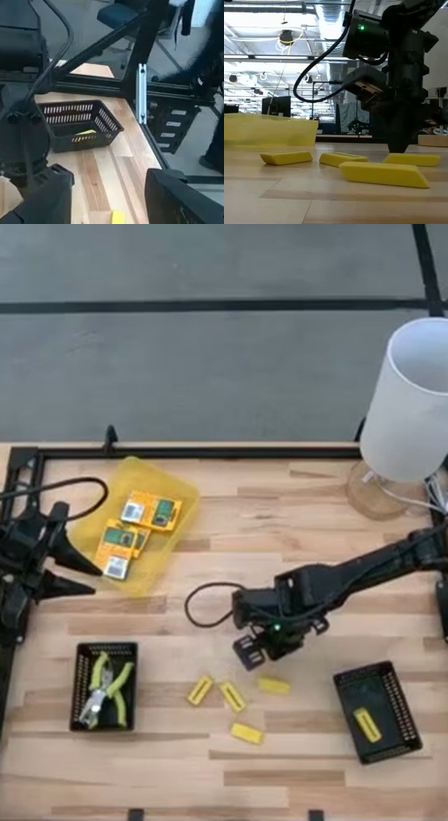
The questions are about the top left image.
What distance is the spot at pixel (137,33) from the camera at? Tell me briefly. The spot at pixel (137,33) sits about 83.1 centimeters away.
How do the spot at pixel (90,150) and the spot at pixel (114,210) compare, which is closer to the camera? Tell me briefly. Going with the spot at pixel (114,210).
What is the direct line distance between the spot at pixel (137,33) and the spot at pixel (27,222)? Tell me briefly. The distance is about 80.3 centimeters.
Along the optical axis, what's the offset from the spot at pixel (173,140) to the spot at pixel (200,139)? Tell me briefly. Roughly 154.1 centimeters farther from the camera.
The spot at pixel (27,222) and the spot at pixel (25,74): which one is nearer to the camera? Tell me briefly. The spot at pixel (27,222) is closer to the camera.
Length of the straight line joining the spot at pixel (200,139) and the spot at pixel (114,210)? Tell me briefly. About 213.0 centimeters, straight-line.
